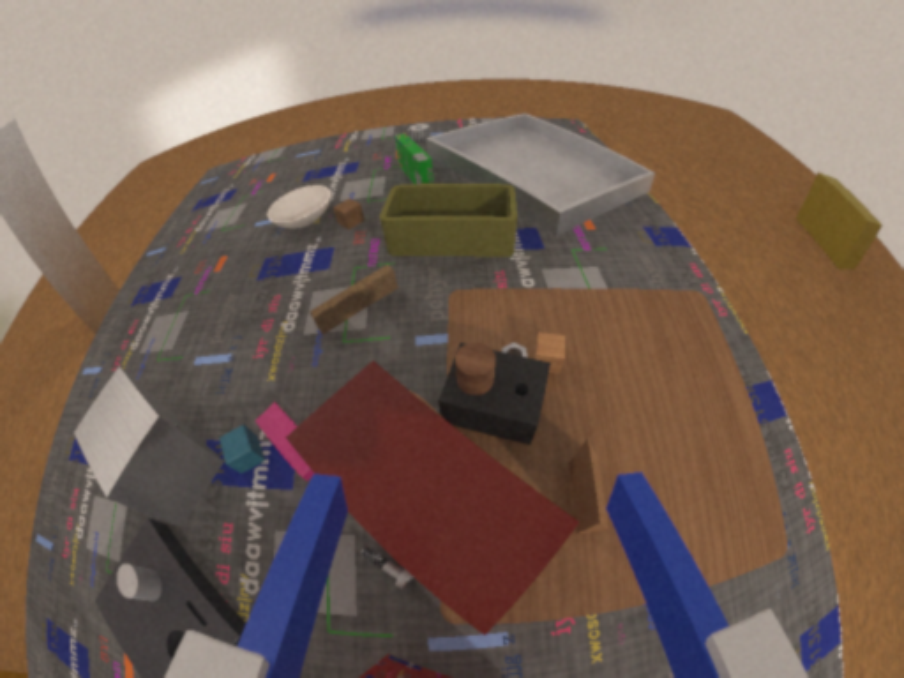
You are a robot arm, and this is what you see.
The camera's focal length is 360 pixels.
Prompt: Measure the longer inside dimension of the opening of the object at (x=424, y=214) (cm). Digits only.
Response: 12

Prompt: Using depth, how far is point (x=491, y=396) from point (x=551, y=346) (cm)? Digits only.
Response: 7

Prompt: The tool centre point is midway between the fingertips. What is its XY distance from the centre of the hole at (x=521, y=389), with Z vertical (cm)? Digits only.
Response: 10

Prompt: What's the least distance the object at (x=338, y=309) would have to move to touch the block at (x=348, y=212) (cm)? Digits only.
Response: 12

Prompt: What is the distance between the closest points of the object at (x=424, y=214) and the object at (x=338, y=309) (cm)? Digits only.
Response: 4

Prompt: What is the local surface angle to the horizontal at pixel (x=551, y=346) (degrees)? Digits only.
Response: 1

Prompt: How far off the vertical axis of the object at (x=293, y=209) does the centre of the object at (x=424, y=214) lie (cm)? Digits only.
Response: 21

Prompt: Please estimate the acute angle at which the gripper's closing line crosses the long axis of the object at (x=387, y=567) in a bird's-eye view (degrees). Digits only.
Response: 30

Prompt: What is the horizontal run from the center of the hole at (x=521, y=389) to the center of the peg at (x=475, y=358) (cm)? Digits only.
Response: 3

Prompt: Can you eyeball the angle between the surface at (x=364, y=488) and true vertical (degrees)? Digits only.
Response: 90

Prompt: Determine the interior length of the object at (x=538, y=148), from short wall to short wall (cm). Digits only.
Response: 26

